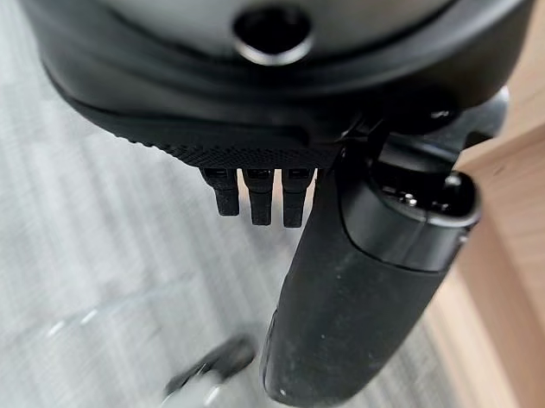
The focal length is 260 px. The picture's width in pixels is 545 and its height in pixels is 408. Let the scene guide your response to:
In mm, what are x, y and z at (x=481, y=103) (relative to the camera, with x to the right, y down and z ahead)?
(42, -20, 52)

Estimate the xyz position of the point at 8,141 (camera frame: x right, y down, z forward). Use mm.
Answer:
(-527, -124, 553)

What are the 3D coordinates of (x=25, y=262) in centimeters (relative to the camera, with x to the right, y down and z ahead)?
(-45.1, 10.8, 50.0)

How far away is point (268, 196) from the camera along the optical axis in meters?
0.17

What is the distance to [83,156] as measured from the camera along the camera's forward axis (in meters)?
0.57

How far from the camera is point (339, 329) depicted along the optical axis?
75mm

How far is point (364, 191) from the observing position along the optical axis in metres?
0.06

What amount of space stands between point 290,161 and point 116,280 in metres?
0.56

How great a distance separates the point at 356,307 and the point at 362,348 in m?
0.02

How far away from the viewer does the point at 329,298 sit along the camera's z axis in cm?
7.2

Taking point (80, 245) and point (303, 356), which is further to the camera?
point (80, 245)

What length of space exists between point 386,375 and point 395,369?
0.03 m

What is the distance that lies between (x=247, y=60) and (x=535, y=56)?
34.4cm

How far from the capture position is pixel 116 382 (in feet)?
1.56

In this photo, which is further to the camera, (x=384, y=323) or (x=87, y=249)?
(x=87, y=249)

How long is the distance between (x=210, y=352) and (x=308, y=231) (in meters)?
0.54

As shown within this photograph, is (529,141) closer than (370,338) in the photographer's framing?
No

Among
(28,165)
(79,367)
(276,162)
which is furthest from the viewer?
(28,165)

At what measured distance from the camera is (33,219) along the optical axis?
0.52 metres

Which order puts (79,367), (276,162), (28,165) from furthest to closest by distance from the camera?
1. (28,165)
2. (79,367)
3. (276,162)

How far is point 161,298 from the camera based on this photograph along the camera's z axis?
0.53 meters

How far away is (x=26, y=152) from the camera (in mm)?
555

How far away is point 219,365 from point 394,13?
0.59 metres
